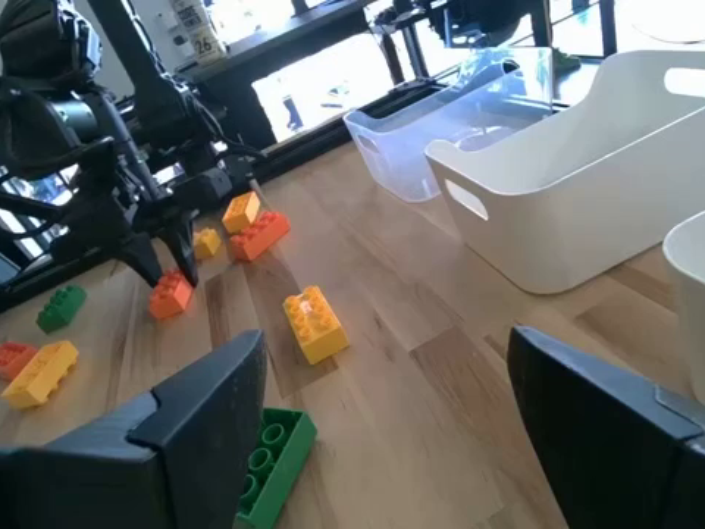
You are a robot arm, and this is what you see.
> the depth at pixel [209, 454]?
Around 74 mm.
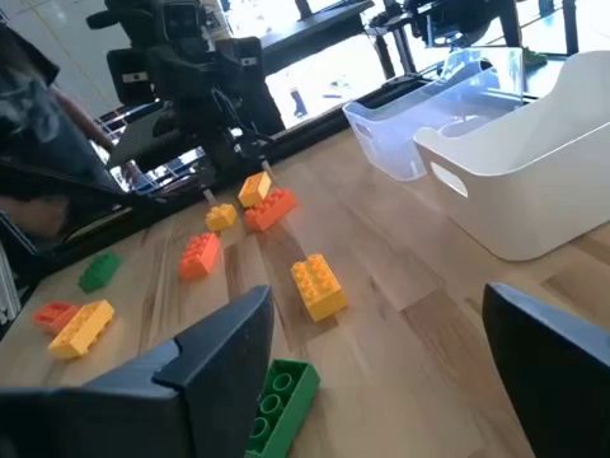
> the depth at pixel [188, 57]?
Around 509 mm.
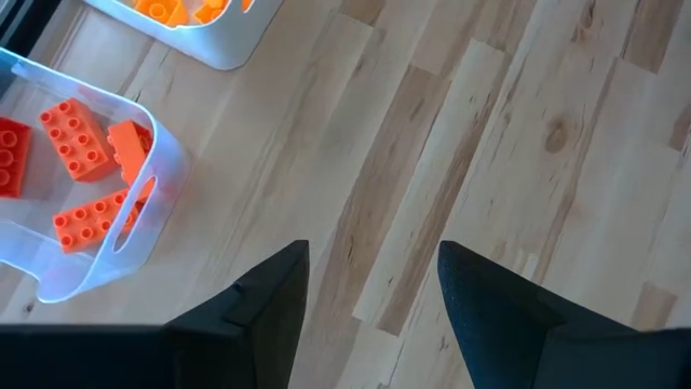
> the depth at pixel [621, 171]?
Around 313 mm.
